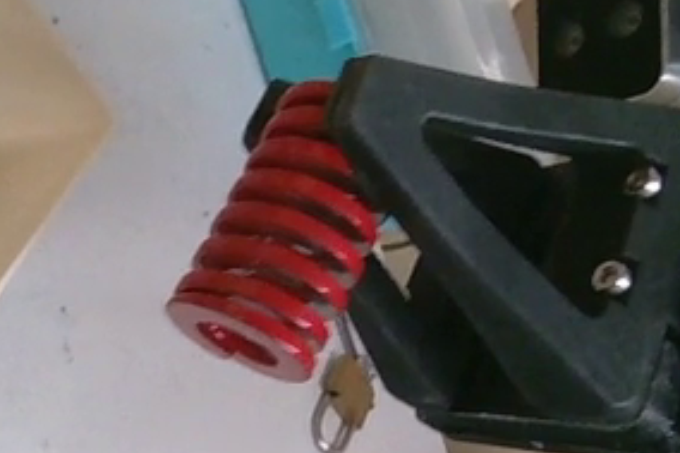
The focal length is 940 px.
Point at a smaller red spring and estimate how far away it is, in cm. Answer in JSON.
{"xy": [278, 264], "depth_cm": 17.5}
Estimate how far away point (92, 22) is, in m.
0.476
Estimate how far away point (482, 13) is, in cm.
57.0
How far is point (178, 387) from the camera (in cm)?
46.3
